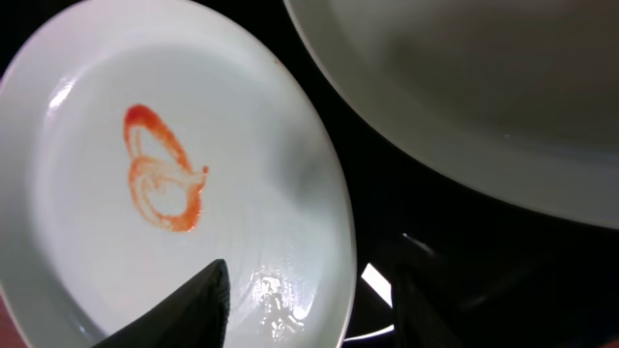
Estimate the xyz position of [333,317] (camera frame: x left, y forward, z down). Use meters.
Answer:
(-0.010, 0.116, 0.054)

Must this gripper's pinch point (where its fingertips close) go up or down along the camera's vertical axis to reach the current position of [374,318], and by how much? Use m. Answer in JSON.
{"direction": "down", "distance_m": 0.025}

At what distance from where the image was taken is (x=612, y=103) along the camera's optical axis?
0.082 metres

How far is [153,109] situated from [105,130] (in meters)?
0.030

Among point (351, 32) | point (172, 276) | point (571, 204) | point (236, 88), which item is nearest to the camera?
point (571, 204)

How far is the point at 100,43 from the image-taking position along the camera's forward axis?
132 millimetres

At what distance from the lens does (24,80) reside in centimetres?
13.9

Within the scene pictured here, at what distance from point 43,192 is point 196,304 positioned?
0.489 ft

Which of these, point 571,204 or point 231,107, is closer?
point 571,204

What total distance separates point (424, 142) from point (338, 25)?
4.6 centimetres

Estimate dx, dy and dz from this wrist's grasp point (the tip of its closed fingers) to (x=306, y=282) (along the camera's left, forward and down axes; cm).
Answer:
(0.0, 2.9, 0.9)

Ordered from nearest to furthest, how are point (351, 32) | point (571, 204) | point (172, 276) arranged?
point (571, 204) < point (351, 32) < point (172, 276)

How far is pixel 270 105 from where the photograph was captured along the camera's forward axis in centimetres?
11.6

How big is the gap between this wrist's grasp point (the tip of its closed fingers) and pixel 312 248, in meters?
0.026

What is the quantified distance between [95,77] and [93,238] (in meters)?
0.080

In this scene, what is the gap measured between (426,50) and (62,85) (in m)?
0.156

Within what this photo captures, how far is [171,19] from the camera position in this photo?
117 mm

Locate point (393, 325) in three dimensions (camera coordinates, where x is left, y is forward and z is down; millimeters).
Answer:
(-35, 127, 62)

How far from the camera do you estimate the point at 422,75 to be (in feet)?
0.315

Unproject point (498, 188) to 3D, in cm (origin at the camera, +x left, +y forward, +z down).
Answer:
(-4.9, 8.0, 0.4)

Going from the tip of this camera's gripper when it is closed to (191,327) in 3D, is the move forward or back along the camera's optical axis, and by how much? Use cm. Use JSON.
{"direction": "back", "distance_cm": 2.8}

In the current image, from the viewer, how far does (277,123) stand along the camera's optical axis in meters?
0.117

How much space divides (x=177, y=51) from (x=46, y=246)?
5.19 inches

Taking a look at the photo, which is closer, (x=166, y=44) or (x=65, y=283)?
(x=166, y=44)

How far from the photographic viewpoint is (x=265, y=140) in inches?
4.72

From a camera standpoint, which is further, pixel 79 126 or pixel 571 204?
pixel 79 126

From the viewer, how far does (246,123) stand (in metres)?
0.121
